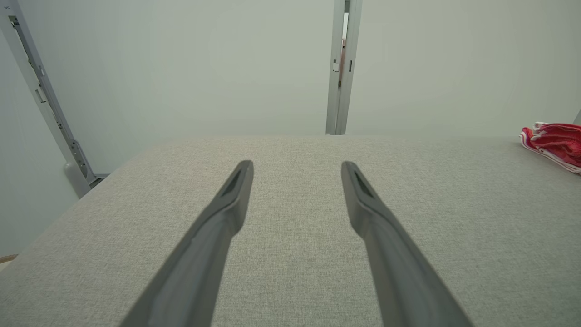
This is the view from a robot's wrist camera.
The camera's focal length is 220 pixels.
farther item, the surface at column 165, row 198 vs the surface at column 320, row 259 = the surface at column 165, row 198
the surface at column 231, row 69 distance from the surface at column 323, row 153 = 50.5 cm
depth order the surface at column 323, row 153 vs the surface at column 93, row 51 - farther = the surface at column 93, row 51
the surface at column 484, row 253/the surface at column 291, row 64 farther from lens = the surface at column 291, row 64
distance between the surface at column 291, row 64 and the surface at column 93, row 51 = 66.6 cm
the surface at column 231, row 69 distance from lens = 74.9 cm
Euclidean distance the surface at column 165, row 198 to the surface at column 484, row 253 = 41.1 cm
